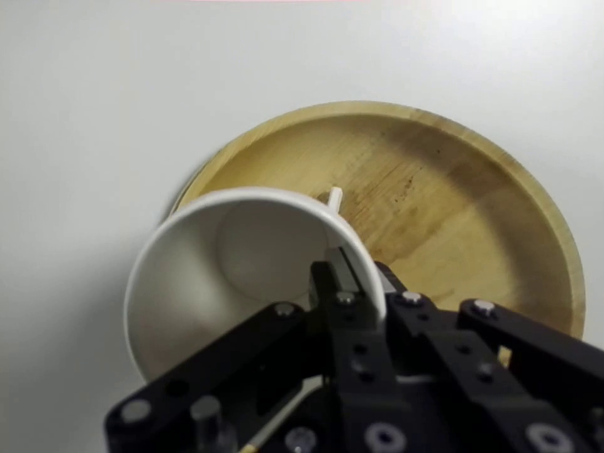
Along the camera's viewing axis, the round white cup at (233,283) is 22.6 cm out.
The camera's distance to the surface at (353,257) comes out to 15.2 cm.
In this image, the depth of the surface at (31,225) is roughly 31.9 cm.
The depth of the surface at (19,315) is 33.3 cm.
In camera coordinates, the surface at (262,106) has a depth of 31.1 cm.
The surface at (50,166) is at a depth of 31.1 cm.
The estimated depth of the surface at (352,29) from the camera is 30.4 cm.
The surface at (74,374) has a depth from the camera of 34.6 cm.
